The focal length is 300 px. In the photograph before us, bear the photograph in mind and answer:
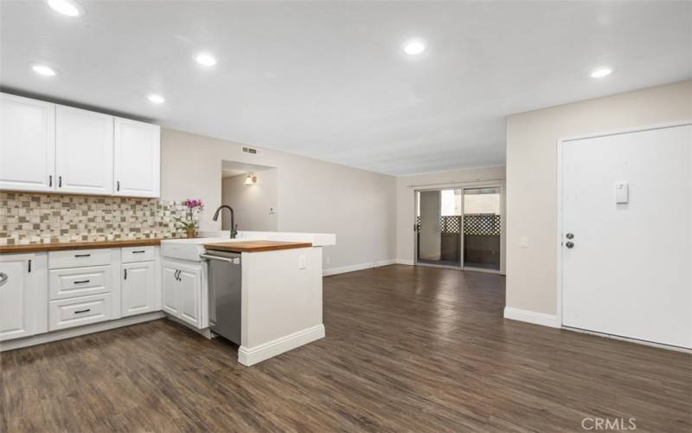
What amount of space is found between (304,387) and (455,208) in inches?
257

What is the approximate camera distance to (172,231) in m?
4.20

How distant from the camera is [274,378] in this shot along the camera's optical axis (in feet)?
7.49

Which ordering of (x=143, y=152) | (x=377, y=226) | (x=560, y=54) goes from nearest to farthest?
(x=560, y=54)
(x=143, y=152)
(x=377, y=226)

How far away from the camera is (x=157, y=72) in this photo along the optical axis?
2.71m

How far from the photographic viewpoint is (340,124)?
412cm

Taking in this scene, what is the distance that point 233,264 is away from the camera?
265 centimetres

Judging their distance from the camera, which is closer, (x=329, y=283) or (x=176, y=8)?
(x=176, y=8)

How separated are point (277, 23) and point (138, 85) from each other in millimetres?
1800

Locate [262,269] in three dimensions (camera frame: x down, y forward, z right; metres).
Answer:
(0.45, 2.60, -0.71)

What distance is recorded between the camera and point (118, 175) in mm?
3533

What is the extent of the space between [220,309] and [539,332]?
328cm

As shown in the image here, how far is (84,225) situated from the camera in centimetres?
353

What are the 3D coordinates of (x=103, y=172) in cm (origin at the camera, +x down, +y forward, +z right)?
(-49, 342, -273)

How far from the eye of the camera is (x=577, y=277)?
3.30m

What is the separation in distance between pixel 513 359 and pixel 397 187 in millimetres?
6474

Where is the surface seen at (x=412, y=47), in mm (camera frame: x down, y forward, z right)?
(-1273, 2287, 498)

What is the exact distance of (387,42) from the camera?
2246mm

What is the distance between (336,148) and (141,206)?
10.3ft

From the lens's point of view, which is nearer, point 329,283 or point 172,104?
point 172,104

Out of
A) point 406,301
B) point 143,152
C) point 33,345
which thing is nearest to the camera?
point 33,345

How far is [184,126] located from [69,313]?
101 inches

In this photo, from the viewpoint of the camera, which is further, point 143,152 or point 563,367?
point 143,152
